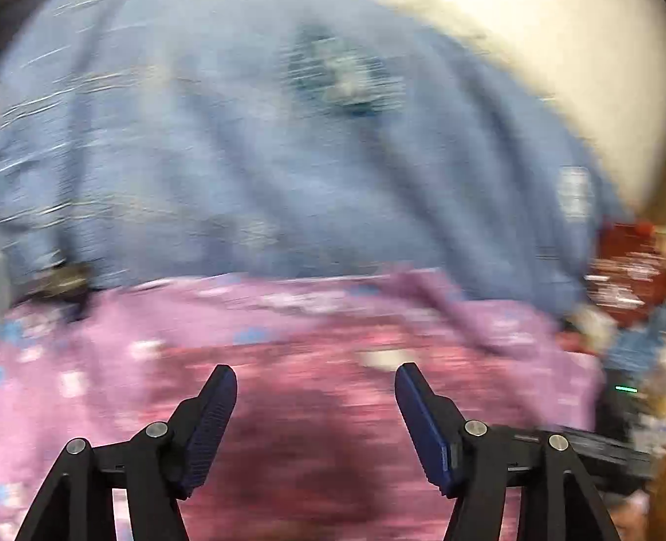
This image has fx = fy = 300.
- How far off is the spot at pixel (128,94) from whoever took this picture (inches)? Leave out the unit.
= 7.6
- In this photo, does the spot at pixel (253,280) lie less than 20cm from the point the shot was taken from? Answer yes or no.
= no
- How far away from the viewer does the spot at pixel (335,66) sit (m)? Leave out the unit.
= 0.235
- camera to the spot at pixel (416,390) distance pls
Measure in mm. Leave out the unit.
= 94
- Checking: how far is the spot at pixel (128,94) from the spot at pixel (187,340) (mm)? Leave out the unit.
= 236
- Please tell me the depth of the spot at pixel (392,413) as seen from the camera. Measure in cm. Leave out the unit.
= 24.0
